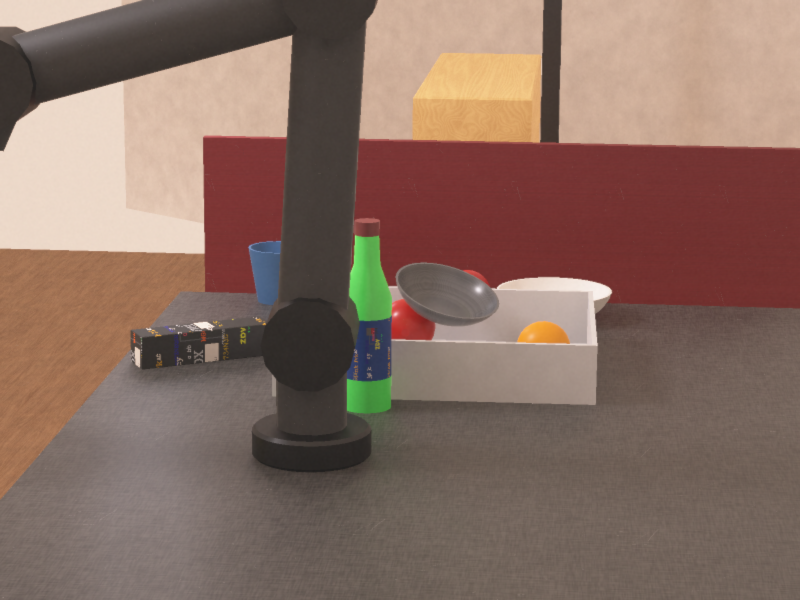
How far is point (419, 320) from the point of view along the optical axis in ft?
8.884

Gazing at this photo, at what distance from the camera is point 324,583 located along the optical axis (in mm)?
1929

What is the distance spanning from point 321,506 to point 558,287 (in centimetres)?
96.0

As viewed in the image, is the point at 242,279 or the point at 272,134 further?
the point at 272,134

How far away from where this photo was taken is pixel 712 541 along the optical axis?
2.049 metres

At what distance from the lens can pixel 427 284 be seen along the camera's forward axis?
9.030 feet

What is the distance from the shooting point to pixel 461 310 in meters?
2.731

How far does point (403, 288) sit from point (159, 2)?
657 millimetres

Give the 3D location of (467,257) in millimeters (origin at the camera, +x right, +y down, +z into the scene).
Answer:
(109, -69, 3328)

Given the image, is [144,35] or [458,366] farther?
[458,366]

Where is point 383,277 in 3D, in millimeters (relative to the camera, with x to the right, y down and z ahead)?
(-20, -27, 2466)

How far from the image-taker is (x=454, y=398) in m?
2.535

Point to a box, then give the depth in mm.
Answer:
(197,342), 2695 mm

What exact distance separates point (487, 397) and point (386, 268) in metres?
0.841

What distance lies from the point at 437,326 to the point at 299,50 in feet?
2.352

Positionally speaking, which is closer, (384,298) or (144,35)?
(144,35)

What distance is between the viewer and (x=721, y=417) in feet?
8.120

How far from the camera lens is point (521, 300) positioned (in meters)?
2.802
